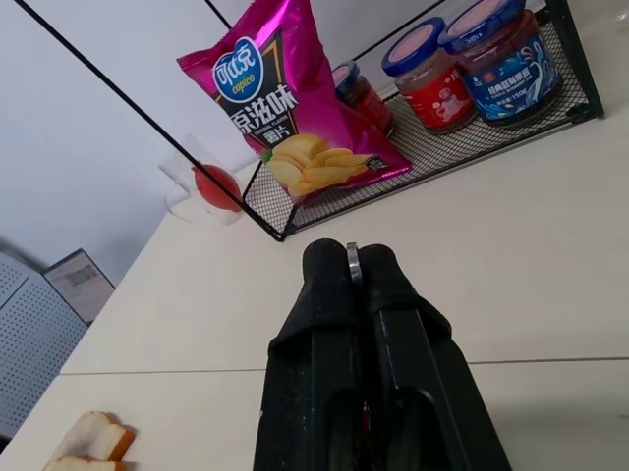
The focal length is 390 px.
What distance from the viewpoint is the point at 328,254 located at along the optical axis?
3.68 inches

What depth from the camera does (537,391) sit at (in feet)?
0.577

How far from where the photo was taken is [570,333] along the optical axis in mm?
183

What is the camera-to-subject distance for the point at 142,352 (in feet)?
1.611

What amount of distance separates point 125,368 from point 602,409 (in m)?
0.504

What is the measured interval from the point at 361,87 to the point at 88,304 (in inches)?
42.55

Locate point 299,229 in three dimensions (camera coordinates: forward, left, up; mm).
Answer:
(419, 13, 5)

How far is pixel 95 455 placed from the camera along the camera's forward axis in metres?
0.365

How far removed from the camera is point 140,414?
1.292 ft

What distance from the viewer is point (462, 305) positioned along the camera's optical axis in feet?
0.759

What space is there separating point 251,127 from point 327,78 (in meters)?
0.080

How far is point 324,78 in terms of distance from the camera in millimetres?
326

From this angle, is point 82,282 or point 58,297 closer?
point 82,282

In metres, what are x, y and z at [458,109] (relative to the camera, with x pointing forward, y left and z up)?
(0.332, -0.127, 0.108)

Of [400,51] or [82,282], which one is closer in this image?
[400,51]

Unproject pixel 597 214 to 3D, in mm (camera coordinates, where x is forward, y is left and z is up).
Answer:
(213, -158, 11)

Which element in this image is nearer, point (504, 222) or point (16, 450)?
point (504, 222)

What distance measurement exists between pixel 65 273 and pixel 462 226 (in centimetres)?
115.8

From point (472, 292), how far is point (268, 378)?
198 millimetres

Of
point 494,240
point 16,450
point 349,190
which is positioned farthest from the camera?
point 16,450

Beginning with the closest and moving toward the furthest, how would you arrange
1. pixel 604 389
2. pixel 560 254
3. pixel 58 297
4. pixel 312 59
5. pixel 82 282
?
pixel 604 389 < pixel 560 254 < pixel 312 59 < pixel 82 282 < pixel 58 297

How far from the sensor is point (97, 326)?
687 mm

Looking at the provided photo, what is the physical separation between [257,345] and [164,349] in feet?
0.579
